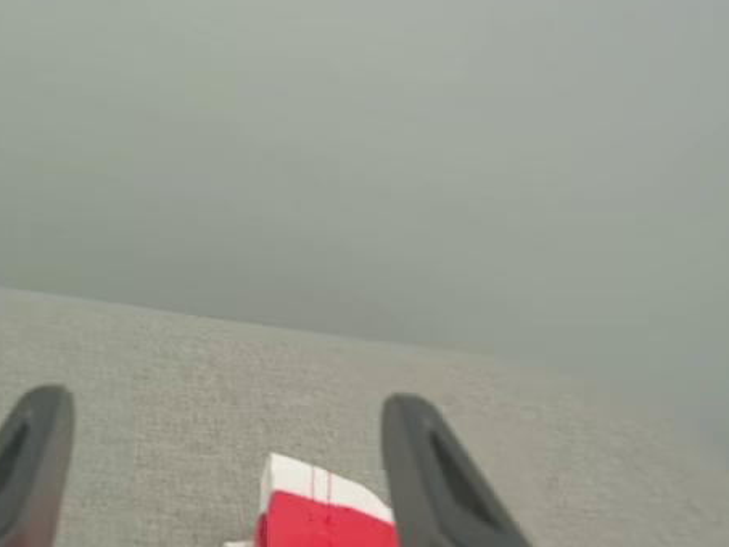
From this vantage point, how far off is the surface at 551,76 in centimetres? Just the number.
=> 57.5
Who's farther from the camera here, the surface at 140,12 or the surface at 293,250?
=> surface at 293,250
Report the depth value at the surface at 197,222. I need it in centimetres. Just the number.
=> 59.2
